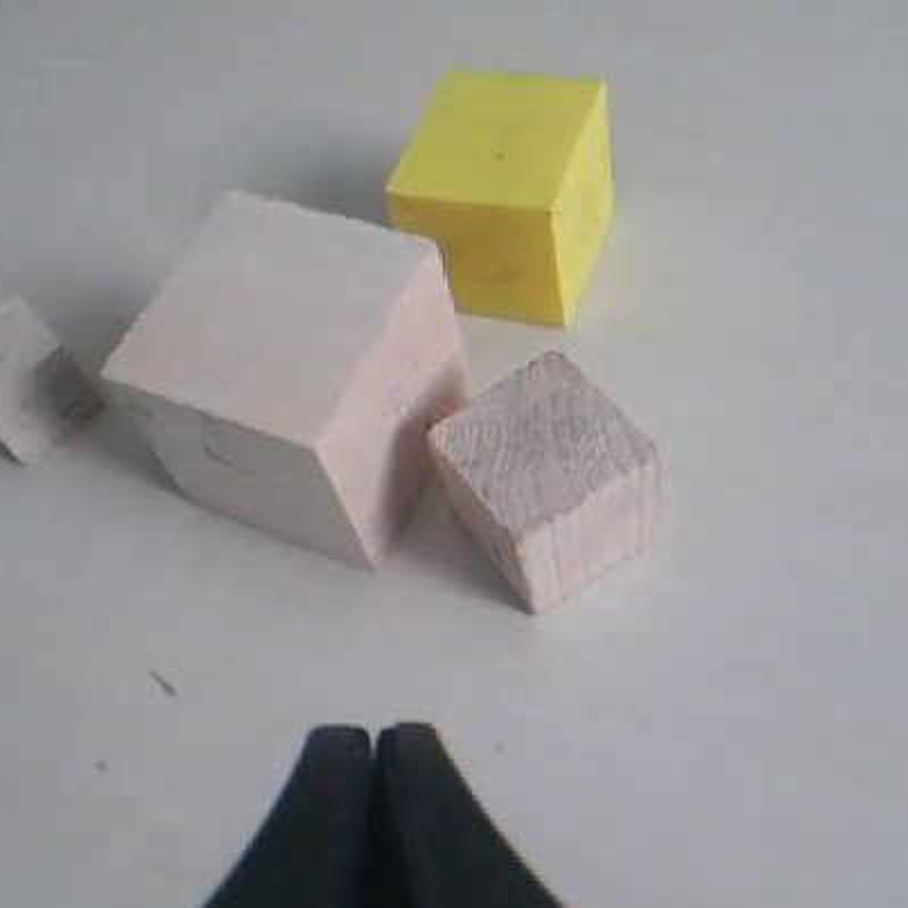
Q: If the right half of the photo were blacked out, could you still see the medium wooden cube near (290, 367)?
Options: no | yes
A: yes
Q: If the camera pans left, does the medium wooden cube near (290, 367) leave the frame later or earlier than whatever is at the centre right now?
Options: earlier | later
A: later
